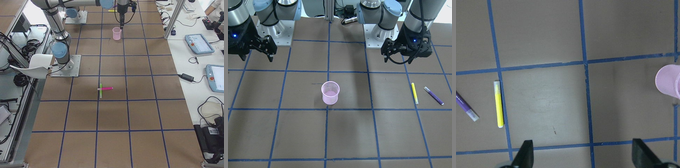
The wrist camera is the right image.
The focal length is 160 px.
> How does the arm need to move the fingertips, in the gripper frame, to reach the cup @ x=669, y=81? Use a full sentence.
The displacement from the fingertips to the cup @ x=669, y=81 in the end-effector frame is 21.9 centimeters right, 3.9 centimeters up and 22.4 centimeters forward.
